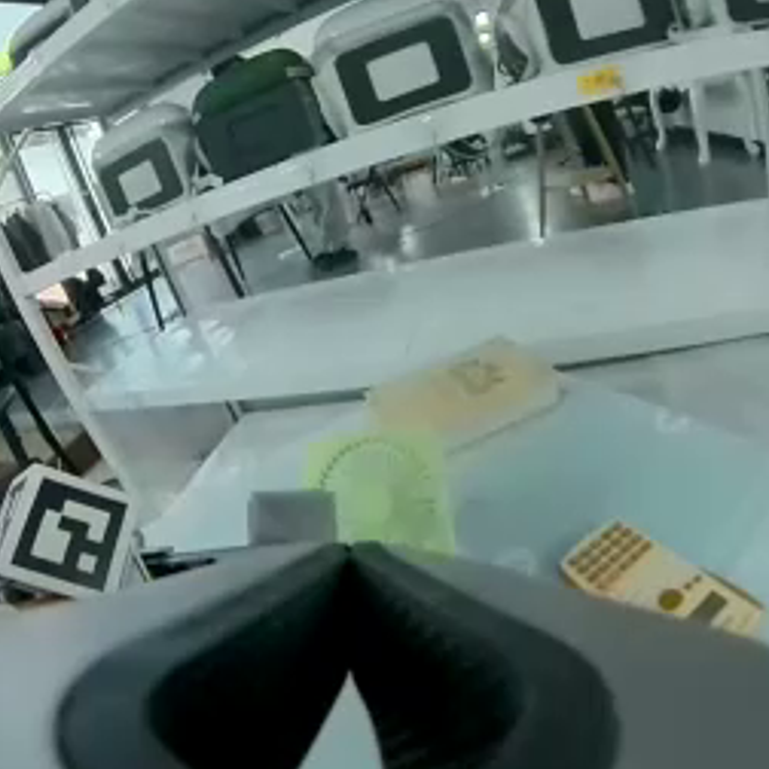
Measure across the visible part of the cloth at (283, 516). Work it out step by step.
Actual size ≈ 6.9 cm
Endpoints: (247, 519), (335, 514)
Size in pixels = √((335 - 247)² + (519 - 514)²) = 88 px
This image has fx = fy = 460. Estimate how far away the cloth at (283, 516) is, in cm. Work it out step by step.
Distance from the camera = focal length · actual size / size in pixels = 460 · 6.9 / 88 = 36.1 cm
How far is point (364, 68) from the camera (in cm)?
82.2
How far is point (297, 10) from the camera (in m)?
1.163
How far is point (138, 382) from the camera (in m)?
1.193
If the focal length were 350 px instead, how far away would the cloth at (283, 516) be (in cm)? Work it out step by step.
Distance from the camera = focal length · actual size / size in pixels = 350 · 6.9 / 88 = 27.4 cm
